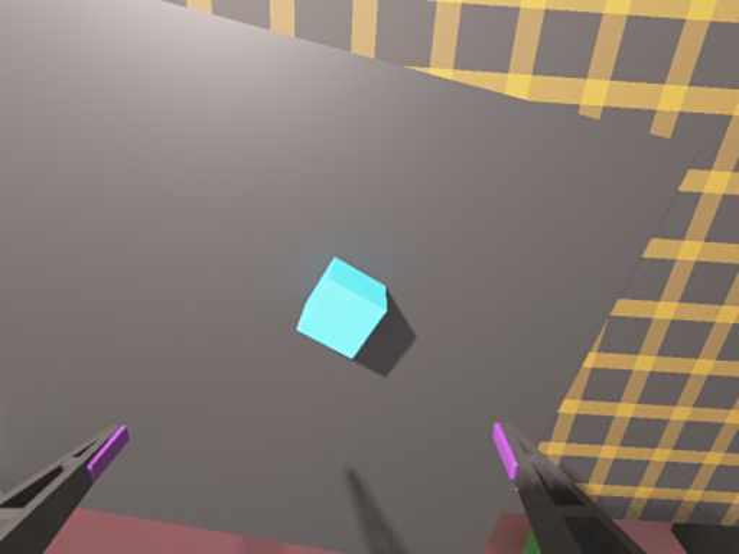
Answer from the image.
the block at pixel 344,309 z-depth	180 mm
point-to-point distance the block at pixel 344,309–the spot at 663,463	248 mm
the spot at 663,463 depth	257 mm
the spot at 277,238 to the spot at 715,251 straight line	229 mm
